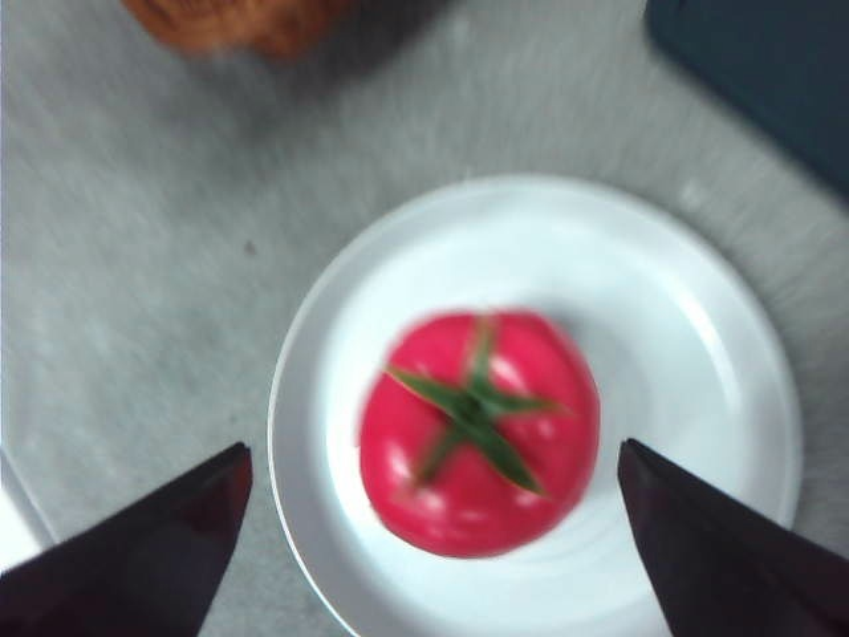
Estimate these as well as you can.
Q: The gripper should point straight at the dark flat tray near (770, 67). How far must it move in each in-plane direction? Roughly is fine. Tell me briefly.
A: Shift 13 cm to the right and 8 cm up.
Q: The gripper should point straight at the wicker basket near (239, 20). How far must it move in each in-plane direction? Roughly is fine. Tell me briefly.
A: Shift 7 cm to the left and 9 cm up.
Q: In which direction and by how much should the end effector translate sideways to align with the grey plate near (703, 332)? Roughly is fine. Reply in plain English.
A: Roughly 10 cm to the right for the grey plate near (703, 332).
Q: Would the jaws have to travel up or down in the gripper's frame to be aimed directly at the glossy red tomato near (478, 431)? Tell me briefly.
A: It's down in the gripper's frame.
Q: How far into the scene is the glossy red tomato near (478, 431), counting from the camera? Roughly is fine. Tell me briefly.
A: The glossy red tomato near (478, 431) sits about 17 cm away.
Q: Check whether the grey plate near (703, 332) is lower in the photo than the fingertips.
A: No.
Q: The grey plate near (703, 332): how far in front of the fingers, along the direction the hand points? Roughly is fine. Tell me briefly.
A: Roughly 9 cm.
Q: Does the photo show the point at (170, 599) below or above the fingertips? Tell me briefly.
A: The point at (170, 599) appears below the fingertips in the photo.
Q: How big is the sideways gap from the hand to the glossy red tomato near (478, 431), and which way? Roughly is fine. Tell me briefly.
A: Maybe 1 cm to the right.
